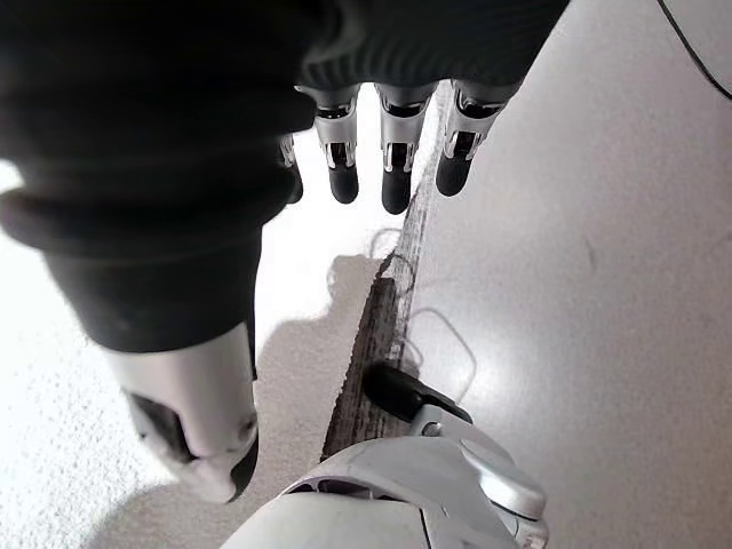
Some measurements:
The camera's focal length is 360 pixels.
Input: Please tell me the depth of pixel (665, 418) as seen from the camera. Reply in plain English.
Output: Relative to the camera, pixel (665, 418) sits at a depth of 57.7 cm.
Input: Please tell me the depth of pixel (199, 203) as seen from the camera. Reply in plain English.
Output: Relative to the camera, pixel (199, 203) sits at a depth of 6.2 cm.
Input: Please tell me the depth of pixel (689, 281) as seen from the camera. Reply in plain English.
Output: Relative to the camera, pixel (689, 281) sits at a depth of 62.5 cm.
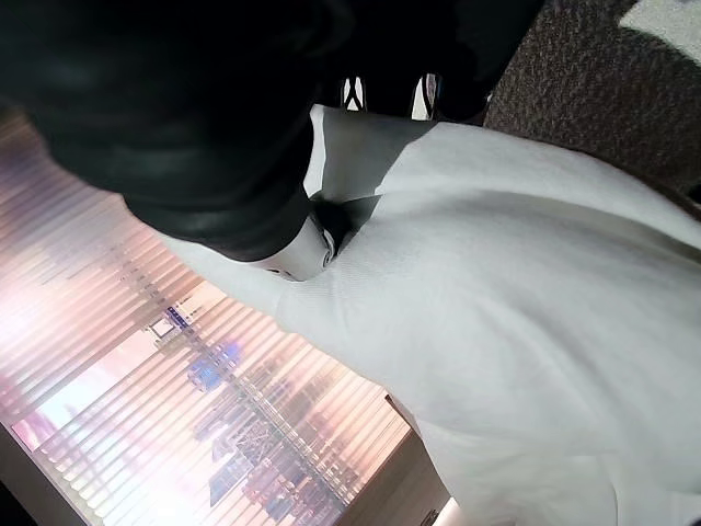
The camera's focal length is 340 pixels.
Input: Please tell me the depth of pixel (152, 254) as seen from the camera. Reply in plain English.
Output: Relative to the camera, pixel (152, 254) sits at a depth of 114.7 cm.
Input: Please tell me the depth of pixel (322, 499) as seen from the camera. Reply in plain English.
Output: Relative to the camera, pixel (322, 499) sits at a depth of 113.5 cm.
Input: Please tell me the depth of pixel (103, 338) as seen from the camera. Reply in plain English.
Output: Relative to the camera, pixel (103, 338) sits at a depth of 104.5 cm.
